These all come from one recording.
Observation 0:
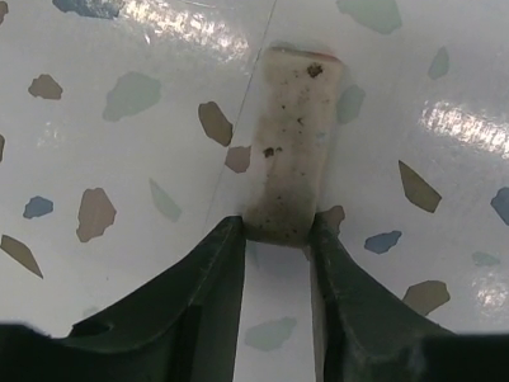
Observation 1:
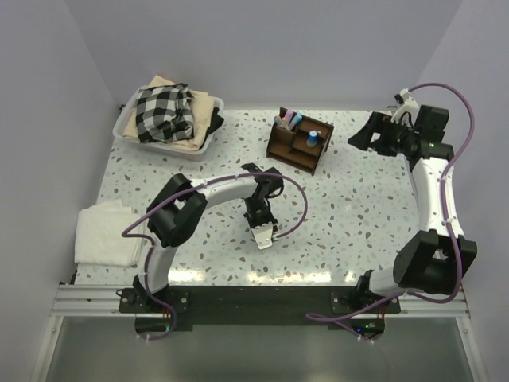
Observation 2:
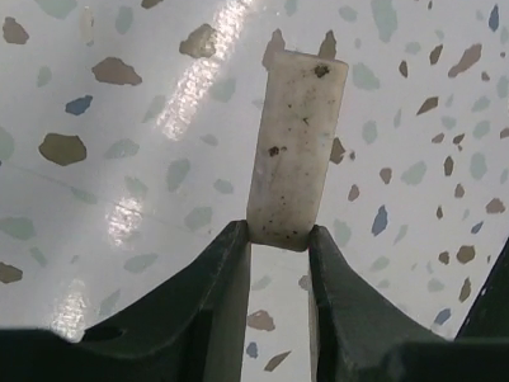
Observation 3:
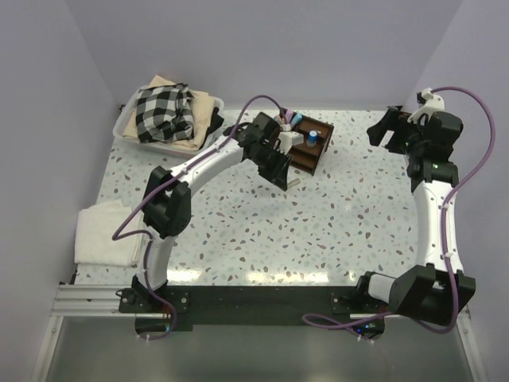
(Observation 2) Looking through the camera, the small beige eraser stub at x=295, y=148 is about 5.2 inches away.
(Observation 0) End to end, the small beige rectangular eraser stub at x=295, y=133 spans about 2.2 inches.
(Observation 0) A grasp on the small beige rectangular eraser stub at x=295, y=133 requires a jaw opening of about 0.8 inches.
